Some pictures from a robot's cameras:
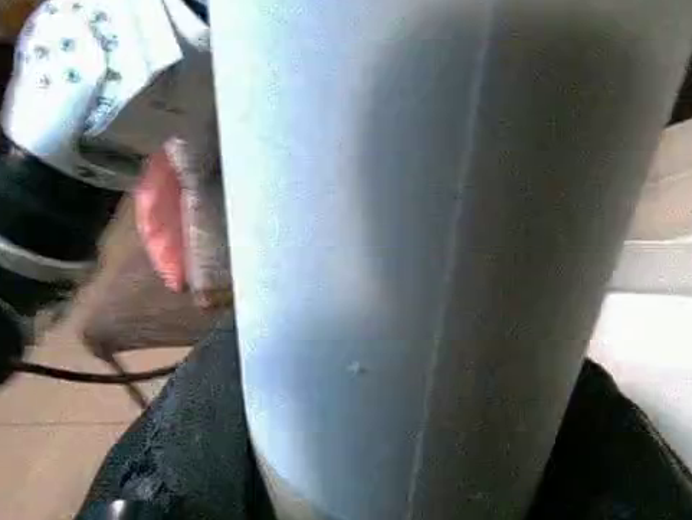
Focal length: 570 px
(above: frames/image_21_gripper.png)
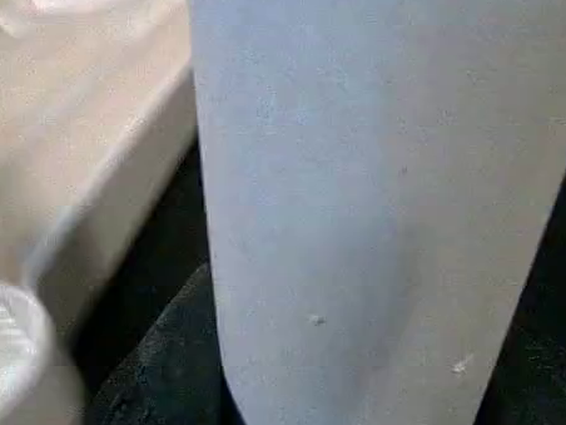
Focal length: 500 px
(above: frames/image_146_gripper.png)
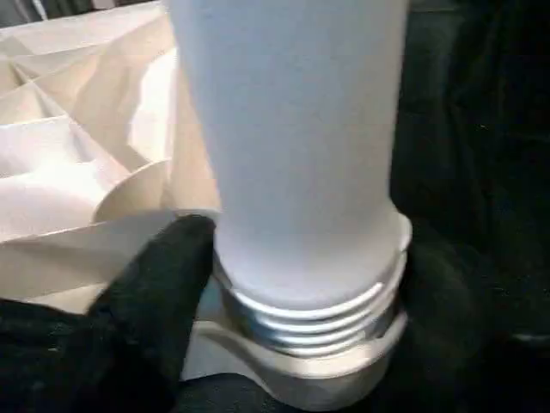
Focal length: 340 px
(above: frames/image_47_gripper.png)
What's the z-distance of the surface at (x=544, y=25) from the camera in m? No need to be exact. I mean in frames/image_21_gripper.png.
0.04
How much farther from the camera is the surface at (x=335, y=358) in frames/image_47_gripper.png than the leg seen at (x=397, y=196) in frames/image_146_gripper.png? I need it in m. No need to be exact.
0.03
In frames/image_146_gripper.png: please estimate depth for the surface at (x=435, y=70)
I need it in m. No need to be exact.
0.04
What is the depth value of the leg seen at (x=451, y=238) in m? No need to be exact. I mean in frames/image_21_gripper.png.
0.05
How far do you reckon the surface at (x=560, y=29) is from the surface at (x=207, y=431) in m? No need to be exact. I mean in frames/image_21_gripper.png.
0.06
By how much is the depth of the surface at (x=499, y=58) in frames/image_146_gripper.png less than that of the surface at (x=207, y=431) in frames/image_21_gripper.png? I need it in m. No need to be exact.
0.02
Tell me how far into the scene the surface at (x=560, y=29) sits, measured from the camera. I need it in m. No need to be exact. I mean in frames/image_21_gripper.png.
0.04
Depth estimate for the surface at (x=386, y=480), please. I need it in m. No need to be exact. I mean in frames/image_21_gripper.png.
0.06
